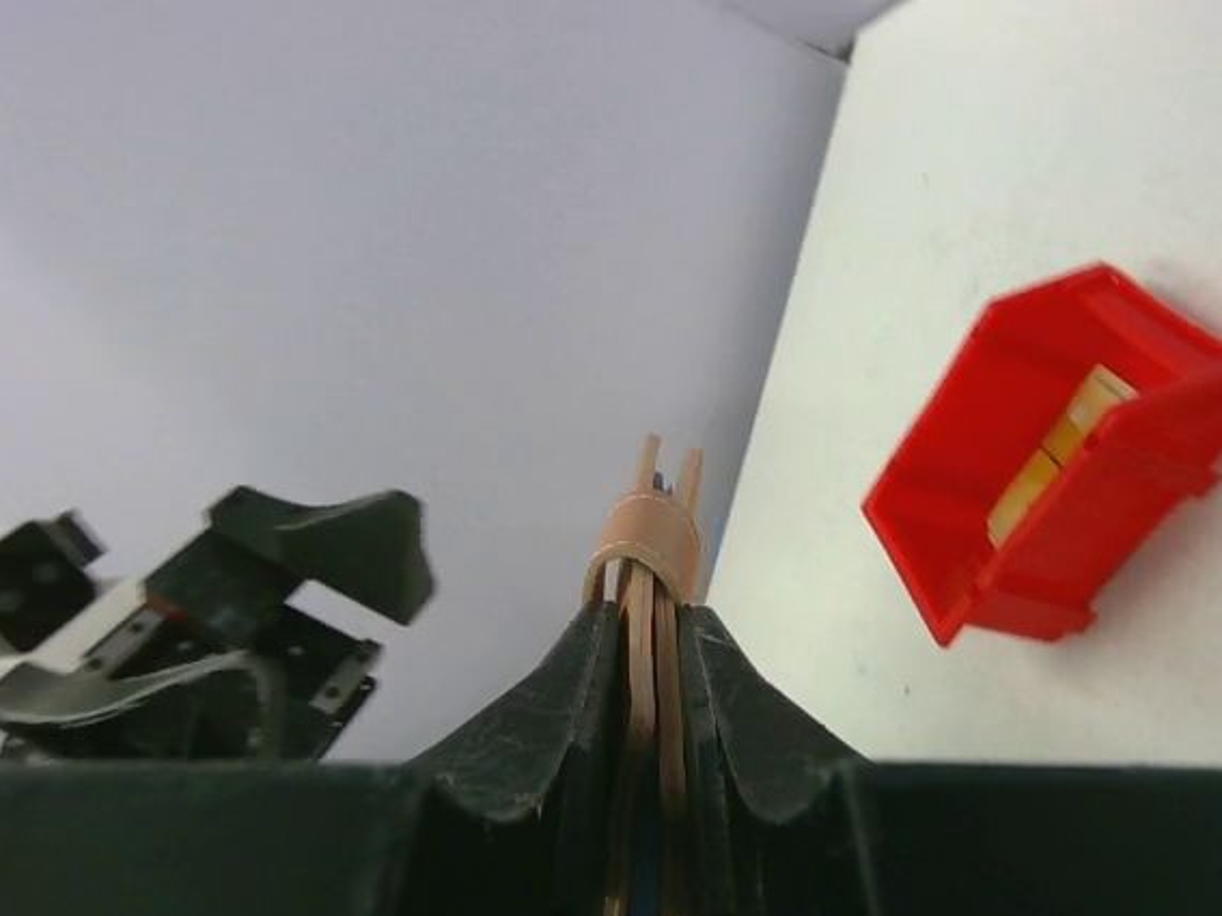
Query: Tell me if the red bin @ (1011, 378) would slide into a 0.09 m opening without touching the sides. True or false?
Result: False
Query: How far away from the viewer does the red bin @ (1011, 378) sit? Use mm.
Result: 461 mm
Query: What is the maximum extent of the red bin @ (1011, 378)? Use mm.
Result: 191 mm
